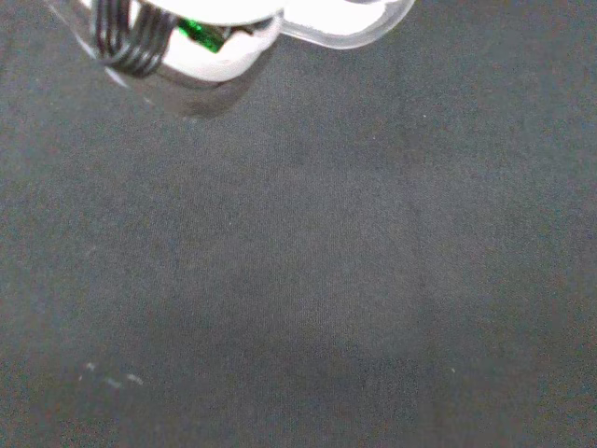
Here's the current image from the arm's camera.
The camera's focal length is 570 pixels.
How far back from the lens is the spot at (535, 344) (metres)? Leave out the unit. 0.201
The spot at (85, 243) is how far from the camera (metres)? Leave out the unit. 0.204
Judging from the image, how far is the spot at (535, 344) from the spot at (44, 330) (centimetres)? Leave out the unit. 16.7
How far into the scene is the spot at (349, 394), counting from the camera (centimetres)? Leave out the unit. 18.7
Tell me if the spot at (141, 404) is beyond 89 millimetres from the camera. Yes.
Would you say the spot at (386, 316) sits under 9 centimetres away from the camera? No.
